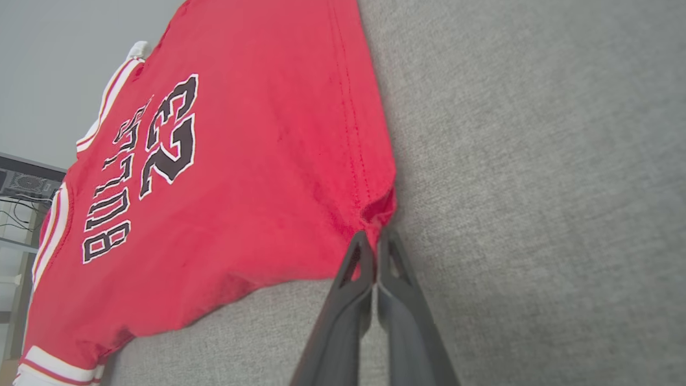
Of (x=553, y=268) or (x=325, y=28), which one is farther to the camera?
(x=325, y=28)

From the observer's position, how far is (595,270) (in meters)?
0.069

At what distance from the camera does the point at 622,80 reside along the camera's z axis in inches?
2.91

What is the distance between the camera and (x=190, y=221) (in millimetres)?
178

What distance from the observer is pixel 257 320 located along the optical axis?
14.2 centimetres

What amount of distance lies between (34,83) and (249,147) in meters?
0.887

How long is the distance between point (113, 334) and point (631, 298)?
0.893 feet

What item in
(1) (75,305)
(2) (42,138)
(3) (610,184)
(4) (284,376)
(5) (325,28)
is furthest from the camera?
(2) (42,138)

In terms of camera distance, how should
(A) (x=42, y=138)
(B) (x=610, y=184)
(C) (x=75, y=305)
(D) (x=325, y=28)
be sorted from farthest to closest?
(A) (x=42, y=138) → (C) (x=75, y=305) → (D) (x=325, y=28) → (B) (x=610, y=184)

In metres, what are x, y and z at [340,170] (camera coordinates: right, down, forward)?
(-0.001, -0.009, 0.128)

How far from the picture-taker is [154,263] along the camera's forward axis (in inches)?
7.70

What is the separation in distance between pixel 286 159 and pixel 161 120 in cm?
13.9

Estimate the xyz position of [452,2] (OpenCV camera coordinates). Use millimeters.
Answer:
(40, -71, 118)

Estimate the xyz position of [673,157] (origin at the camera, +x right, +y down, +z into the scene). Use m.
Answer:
(0.074, -0.008, 0.064)

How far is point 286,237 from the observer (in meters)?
0.136

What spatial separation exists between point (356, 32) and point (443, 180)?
3.27 inches

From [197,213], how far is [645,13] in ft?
0.626

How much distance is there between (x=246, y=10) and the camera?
0.669 feet

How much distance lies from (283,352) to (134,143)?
8.30 inches

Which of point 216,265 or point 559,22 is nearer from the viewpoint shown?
point 559,22

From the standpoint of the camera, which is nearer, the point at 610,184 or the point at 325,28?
the point at 610,184

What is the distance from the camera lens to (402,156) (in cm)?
11.3

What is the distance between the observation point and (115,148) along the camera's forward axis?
283mm
